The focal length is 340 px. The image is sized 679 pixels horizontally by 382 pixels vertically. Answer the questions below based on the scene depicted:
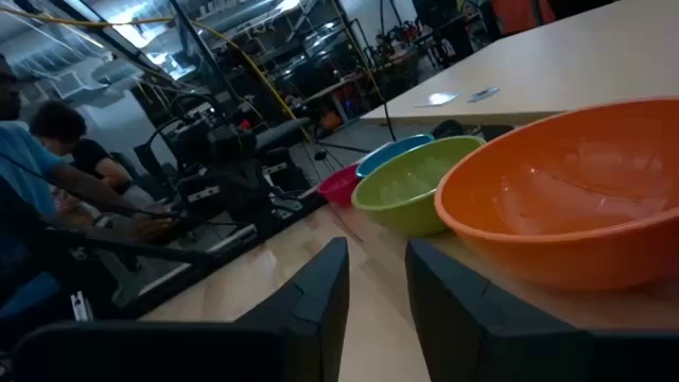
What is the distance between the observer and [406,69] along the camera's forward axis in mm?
4015

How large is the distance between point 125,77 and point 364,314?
14.664 ft

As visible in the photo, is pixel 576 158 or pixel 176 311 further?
pixel 176 311

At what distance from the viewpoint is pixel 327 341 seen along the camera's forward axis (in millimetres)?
66

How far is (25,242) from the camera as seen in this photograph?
1.958 ft

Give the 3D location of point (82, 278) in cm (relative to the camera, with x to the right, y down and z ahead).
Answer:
(-48.8, 16.1, 64.1)

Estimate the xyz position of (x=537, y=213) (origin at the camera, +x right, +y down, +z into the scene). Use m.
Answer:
(0.191, 0.021, 0.335)

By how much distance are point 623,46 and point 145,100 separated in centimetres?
467.0

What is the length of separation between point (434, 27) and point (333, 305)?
4.158 meters

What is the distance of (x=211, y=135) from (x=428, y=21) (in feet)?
12.273

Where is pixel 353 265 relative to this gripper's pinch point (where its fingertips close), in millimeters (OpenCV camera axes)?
(6, 83, 371)

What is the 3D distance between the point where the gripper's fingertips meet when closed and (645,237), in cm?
17.3

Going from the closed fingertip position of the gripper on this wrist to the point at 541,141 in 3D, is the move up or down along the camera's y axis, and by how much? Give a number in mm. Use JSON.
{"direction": "up", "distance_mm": 71}

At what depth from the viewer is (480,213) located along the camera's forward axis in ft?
1.102

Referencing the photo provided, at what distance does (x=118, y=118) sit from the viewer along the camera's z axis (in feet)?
13.430

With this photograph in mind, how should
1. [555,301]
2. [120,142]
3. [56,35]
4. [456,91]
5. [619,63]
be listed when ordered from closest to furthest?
[555,301] < [619,63] < [456,91] < [56,35] < [120,142]

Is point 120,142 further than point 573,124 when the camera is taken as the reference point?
Yes

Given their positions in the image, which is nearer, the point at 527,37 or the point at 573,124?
the point at 573,124

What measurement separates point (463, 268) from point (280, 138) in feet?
3.896

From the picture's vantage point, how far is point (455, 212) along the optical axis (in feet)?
1.034

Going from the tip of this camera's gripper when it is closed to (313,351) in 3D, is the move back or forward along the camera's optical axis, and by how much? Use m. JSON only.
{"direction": "back", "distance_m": 0.056}

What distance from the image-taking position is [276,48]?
4.855 meters

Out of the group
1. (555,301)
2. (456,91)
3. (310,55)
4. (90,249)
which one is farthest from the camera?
(310,55)

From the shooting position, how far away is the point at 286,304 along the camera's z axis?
0.213 ft

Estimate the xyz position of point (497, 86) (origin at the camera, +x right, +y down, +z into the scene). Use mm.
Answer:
(366, -250, 809)

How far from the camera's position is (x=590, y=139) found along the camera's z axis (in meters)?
0.333

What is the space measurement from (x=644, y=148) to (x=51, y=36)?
4354 millimetres
